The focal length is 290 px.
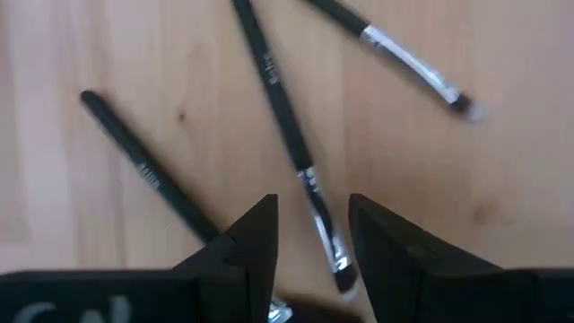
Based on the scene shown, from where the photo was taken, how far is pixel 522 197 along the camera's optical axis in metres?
0.103

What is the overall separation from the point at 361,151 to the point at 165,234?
0.283 ft

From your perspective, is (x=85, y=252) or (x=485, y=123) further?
(x=85, y=252)

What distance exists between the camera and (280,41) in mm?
108

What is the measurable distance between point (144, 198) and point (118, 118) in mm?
34

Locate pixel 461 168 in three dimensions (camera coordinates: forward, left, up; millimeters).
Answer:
(104, -64, -3)

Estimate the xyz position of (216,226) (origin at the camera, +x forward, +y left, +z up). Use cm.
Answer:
(11.6, 2.8, -2.6)

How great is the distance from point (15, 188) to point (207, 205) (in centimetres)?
8.8

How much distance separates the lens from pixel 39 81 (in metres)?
0.123

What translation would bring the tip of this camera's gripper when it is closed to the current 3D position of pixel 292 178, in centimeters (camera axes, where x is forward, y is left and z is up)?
(0.2, 0.8, 1.2)

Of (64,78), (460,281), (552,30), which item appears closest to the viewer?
(460,281)

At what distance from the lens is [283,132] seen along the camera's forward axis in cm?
10.8

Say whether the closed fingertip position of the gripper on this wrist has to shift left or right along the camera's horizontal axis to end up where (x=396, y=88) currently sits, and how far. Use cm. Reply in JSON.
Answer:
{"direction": "right", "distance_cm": 3.0}

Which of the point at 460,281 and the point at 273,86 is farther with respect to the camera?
the point at 273,86

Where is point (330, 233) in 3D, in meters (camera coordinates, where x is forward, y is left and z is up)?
(0.110, -0.017, -0.028)

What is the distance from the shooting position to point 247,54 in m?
0.112

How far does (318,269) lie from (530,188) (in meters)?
0.082

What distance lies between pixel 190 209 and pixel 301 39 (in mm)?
77

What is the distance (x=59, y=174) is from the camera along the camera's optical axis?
124mm

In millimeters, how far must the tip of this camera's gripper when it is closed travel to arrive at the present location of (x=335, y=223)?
10

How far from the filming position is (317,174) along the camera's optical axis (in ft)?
0.362

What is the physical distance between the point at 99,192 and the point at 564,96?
0.593 ft

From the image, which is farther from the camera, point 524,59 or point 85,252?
point 85,252

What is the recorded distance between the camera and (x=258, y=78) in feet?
0.365

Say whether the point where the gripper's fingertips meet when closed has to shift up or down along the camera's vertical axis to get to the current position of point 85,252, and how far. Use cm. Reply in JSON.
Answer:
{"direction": "down", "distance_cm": 2.1}

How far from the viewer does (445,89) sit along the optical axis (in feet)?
0.332

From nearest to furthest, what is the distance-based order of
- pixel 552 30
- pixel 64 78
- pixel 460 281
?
pixel 460 281 → pixel 552 30 → pixel 64 78
